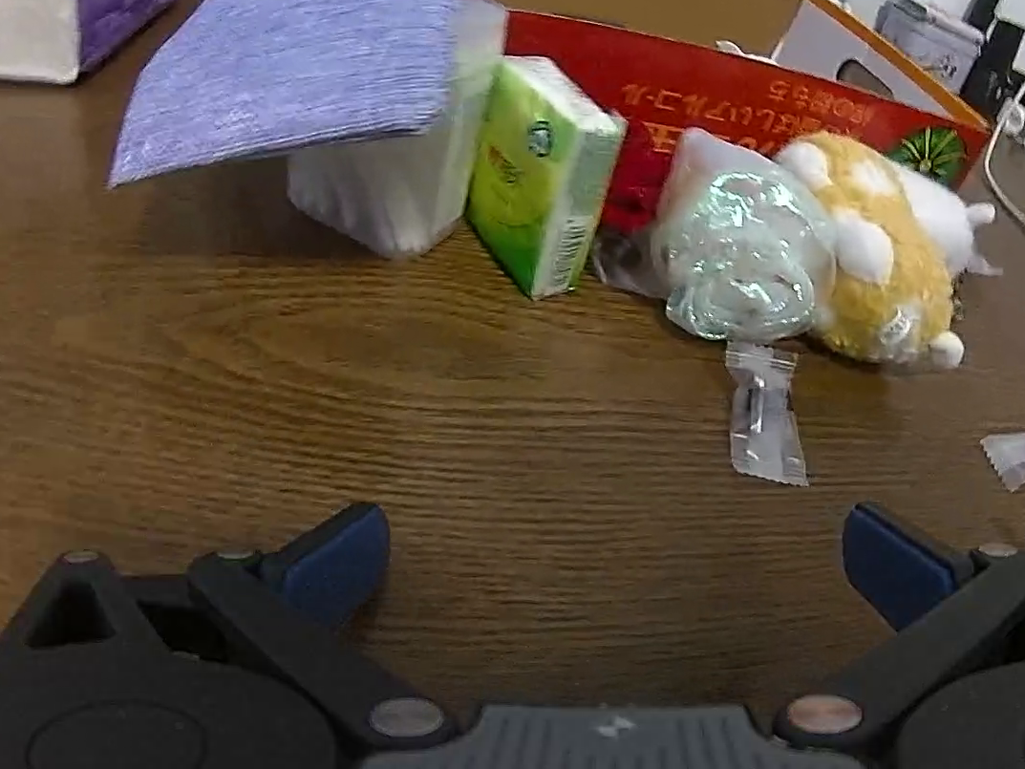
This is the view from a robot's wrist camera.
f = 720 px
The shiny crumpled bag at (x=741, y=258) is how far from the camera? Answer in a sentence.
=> In camera coordinates, the shiny crumpled bag at (x=741, y=258) has a depth of 21.7 centimetres.
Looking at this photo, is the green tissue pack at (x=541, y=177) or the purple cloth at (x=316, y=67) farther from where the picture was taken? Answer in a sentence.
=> Measured from the camera, the farther of the green tissue pack at (x=541, y=177) and the purple cloth at (x=316, y=67) is the green tissue pack.
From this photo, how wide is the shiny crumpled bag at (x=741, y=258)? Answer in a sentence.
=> A gripper closing on the shiny crumpled bag at (x=741, y=258) needs an opening of about 6.0 centimetres.
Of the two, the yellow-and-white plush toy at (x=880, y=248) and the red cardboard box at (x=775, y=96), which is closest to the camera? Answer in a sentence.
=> Between the yellow-and-white plush toy at (x=880, y=248) and the red cardboard box at (x=775, y=96), the one more in the foreground is the yellow-and-white plush toy.
